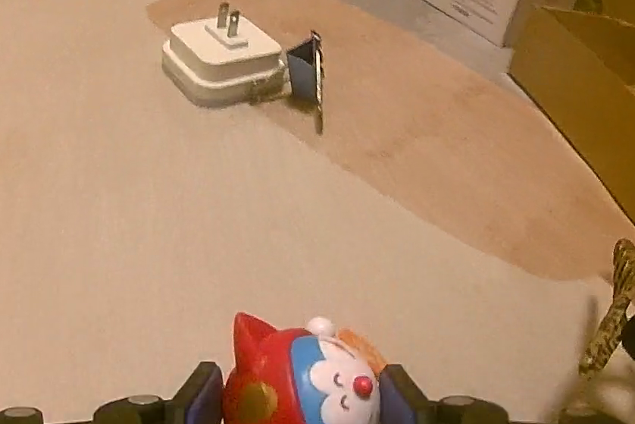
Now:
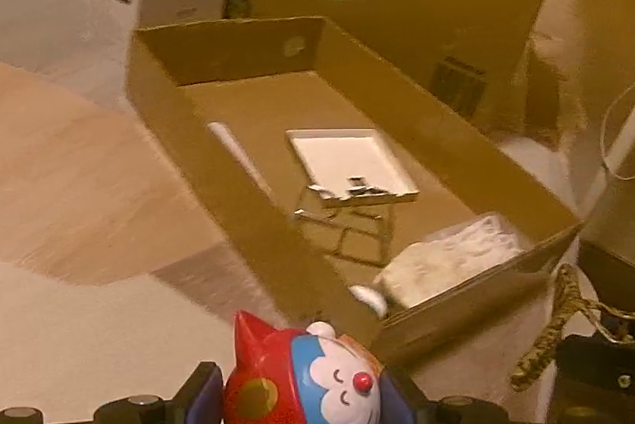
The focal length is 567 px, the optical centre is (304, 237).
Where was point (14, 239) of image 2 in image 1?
[451, 209]
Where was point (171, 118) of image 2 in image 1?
[597, 110]
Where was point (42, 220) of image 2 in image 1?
[476, 193]
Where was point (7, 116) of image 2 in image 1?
[388, 65]
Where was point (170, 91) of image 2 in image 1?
[605, 79]
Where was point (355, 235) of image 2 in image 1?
out of view
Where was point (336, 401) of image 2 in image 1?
moved
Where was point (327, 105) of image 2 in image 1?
out of view
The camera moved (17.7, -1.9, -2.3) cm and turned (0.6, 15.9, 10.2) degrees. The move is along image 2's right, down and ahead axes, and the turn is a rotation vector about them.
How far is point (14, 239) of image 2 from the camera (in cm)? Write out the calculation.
In image 1: (451, 209)
Lens distortion: too large to triangulate
Depth by eye ≈ 32.9 cm
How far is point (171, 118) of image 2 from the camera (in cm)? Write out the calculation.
In image 1: (597, 110)
Lens distortion: too large to triangulate
Depth by eye ≈ 40.0 cm
